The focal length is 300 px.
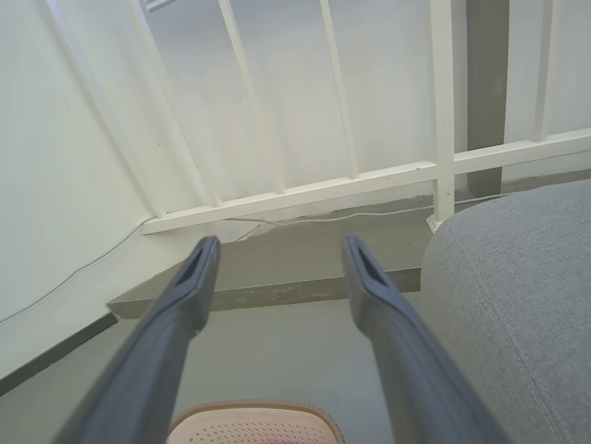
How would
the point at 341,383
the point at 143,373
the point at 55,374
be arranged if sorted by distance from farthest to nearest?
the point at 55,374, the point at 341,383, the point at 143,373

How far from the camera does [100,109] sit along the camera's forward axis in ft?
2.388

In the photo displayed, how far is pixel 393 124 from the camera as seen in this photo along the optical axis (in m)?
0.872

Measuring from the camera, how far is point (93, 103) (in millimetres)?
722

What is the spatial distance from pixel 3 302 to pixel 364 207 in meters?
1.040

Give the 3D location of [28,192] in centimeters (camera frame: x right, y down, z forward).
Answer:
(-66.5, -7.5, 68.9)

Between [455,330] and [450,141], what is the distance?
47.4 cm

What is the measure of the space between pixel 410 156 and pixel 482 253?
0.622m

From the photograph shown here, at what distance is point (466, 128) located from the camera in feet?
2.916

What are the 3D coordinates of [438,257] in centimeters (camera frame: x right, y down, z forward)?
(18.7, 4.7, 41.3)

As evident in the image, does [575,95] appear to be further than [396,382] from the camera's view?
Yes

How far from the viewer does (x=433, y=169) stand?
27.76 inches

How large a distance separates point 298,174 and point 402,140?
322mm

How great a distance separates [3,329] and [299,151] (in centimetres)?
97.0

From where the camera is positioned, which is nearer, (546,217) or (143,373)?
(143,373)

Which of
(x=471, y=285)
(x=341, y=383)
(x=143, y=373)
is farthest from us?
(x=341, y=383)

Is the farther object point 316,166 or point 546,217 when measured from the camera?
point 316,166

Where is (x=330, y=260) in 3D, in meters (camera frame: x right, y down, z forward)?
(0.092, 0.100, 0.789)

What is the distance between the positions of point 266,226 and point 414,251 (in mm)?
482

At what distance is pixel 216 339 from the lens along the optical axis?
0.747 m

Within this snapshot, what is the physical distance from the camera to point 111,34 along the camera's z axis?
715 millimetres

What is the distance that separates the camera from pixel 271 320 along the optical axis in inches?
29.74

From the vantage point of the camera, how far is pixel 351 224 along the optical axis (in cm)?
90.7
